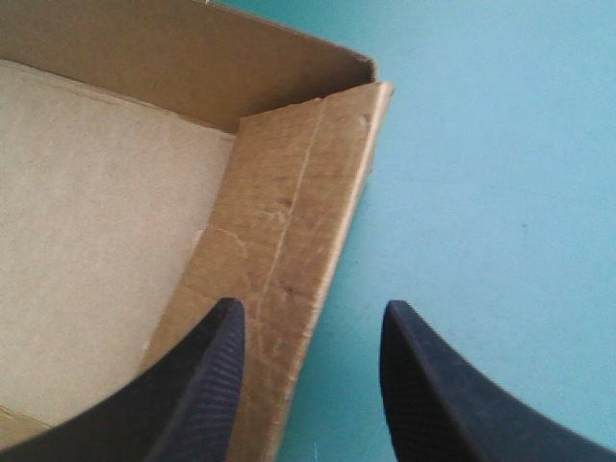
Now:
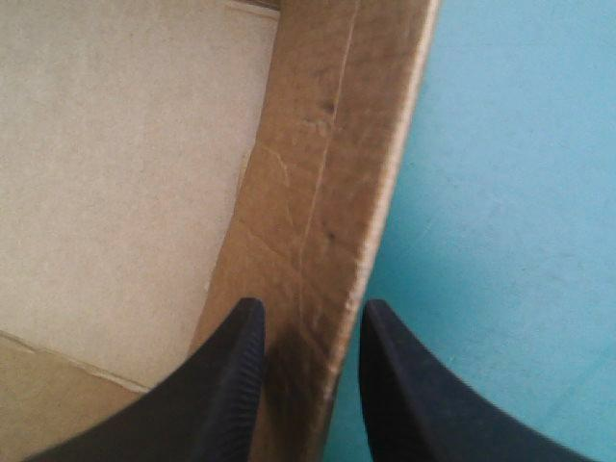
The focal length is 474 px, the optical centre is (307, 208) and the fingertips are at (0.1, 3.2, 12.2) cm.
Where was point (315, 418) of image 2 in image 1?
[277, 414]
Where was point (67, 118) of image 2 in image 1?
[79, 212]
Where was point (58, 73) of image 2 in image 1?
[77, 177]
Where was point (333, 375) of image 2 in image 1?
[292, 383]
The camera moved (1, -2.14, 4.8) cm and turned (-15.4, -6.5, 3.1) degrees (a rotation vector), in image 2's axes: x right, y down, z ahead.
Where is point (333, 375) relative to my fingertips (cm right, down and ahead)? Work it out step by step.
In image 1: (292, 383)
Lens distortion: small
Corrected for the turn = (292, 383) rotated by (15.4, 6.5, -3.1) degrees = (351, 248)
Shift in y = 248 − 375 = -127 px
Pixels from centre = 248 − 208 = 40 px
Depth = (focal length × move down − pixels from centre × move ahead) / shift = (474 × (-2.14) − 40 × 4.8) / (-127) = (-1014.36 − 192) / (-127) = -1206.36 / (-127) = 9.5 cm
Right of the camera = (x − centre x) × depth / focal length = (333 − 307) × 9.5 / 474 = 0.5 cm
Down from the camera = (y − centre y) × depth / focal length = (375 − 208) × 9.5 / 474 = 3.3 cm
From the fingertips = (right, down, depth) − fingertips = (0.5, 3.3, 9.5) − (0.1, 3.2, 12.2) = (0.4, 0.1, -2.7) cm
Between the fingers? maybe
